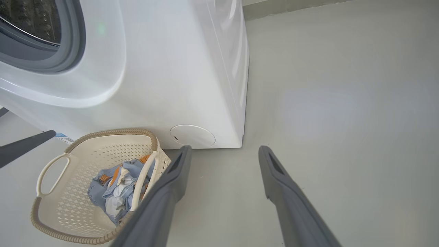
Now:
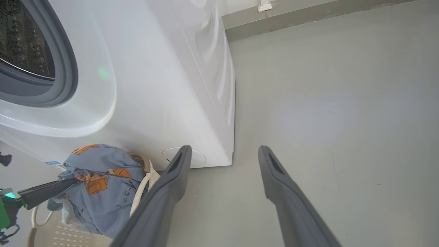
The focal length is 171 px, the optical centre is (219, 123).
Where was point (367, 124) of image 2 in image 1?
[389, 116]
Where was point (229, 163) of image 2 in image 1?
[239, 146]
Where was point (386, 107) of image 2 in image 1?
[410, 99]
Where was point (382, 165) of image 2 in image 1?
[402, 159]
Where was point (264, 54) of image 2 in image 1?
[281, 35]
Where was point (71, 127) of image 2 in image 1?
[76, 97]
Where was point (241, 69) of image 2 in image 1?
[255, 49]
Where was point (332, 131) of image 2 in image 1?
[350, 120]
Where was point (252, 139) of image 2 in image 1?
[263, 124]
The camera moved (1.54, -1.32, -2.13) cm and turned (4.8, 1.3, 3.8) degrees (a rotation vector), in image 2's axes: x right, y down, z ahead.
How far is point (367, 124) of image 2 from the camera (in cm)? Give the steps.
In image 1: (389, 116)
Lens distortion: too large to triangulate
Depth by eye ≈ 40.6 cm
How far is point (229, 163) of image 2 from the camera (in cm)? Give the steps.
In image 1: (239, 146)
Lens distortion: small
Without the rotation = (239, 146) rotated by (-4.8, -1.3, -3.8) degrees = (237, 159)
Parallax in x = 237 - 229 = 8 px, too small to triangulate
Depth by eye ≈ 41.1 cm
